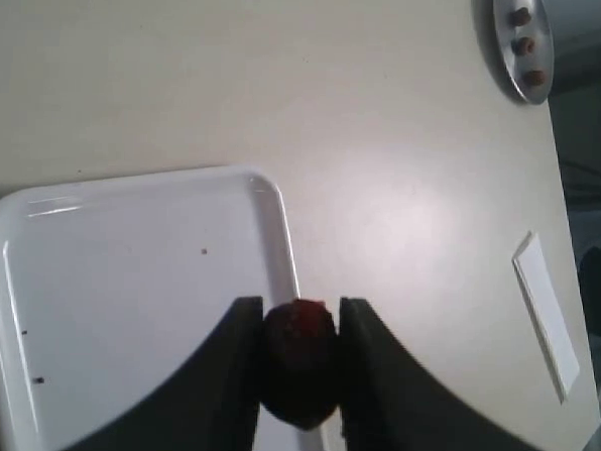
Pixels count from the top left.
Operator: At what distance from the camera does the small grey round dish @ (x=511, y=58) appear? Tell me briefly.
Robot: Around 67 centimetres.
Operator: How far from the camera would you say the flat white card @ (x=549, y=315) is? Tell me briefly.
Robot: Approximately 68 centimetres.
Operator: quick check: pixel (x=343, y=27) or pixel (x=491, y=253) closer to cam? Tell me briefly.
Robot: It's pixel (x=343, y=27).
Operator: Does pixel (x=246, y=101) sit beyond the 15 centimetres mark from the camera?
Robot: Yes.
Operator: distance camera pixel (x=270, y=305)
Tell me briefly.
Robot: Around 36 centimetres.
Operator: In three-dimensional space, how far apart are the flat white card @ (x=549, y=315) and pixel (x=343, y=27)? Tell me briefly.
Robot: It's about 48 centimetres.
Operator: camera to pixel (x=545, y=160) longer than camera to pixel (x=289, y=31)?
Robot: Yes.
